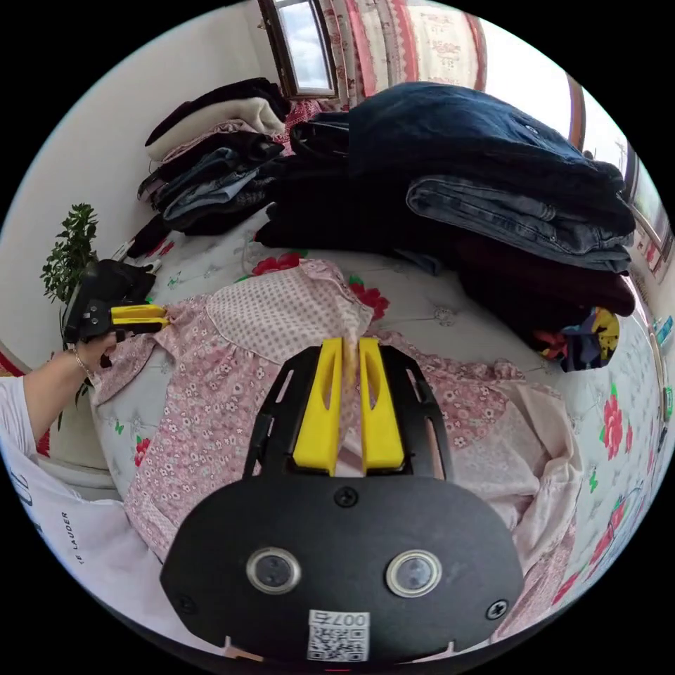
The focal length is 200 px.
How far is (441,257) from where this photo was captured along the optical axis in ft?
0.821

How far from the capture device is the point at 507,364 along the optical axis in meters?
0.194

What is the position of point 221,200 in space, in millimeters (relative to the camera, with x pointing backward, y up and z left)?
(-340, 335, 274)

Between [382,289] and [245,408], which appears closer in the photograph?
[245,408]

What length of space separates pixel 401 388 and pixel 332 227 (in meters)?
0.298

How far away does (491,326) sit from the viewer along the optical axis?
233 mm

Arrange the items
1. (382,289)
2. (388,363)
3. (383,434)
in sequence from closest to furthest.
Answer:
(383,434), (388,363), (382,289)

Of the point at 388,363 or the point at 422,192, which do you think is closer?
the point at 388,363

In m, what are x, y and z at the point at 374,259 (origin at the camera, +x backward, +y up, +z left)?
(-0.316, 0.146, -0.061)

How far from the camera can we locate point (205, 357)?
0.774 ft

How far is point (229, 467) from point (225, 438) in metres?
0.034

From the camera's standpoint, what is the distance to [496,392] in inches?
7.01

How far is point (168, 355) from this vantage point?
0.903ft

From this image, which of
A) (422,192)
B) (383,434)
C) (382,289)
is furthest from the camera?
(382,289)

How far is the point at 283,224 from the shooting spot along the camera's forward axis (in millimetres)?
316

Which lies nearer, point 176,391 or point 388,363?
point 388,363

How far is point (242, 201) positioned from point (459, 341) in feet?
1.788

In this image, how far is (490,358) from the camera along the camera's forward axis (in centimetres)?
21.2

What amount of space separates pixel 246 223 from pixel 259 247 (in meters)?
0.175

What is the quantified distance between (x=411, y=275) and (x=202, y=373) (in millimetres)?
340

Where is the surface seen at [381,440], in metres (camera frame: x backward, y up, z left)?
(-0.064, -0.033, -0.015)

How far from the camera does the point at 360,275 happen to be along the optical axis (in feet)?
0.990

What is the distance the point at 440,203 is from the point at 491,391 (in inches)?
8.63
